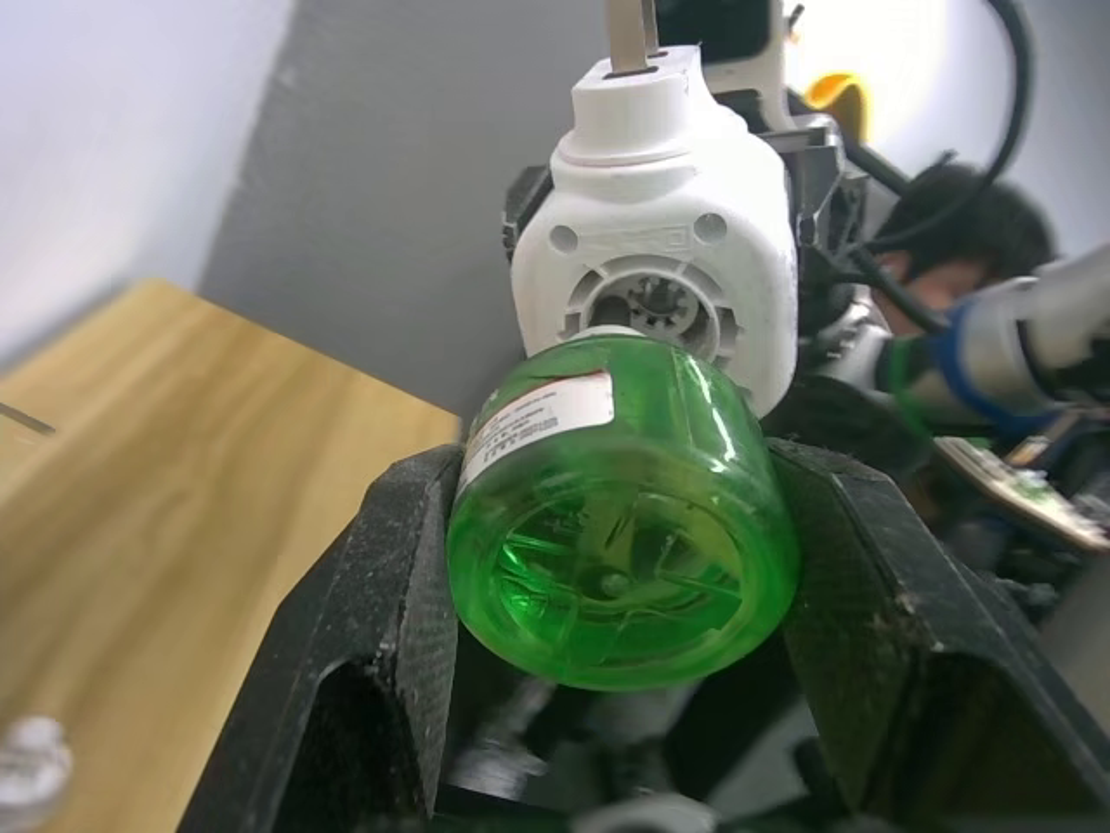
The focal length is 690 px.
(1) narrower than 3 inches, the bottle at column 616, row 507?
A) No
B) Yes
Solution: B
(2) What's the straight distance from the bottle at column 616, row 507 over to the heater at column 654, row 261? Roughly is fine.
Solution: 2 inches
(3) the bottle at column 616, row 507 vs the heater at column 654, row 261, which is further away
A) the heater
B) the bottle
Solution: A
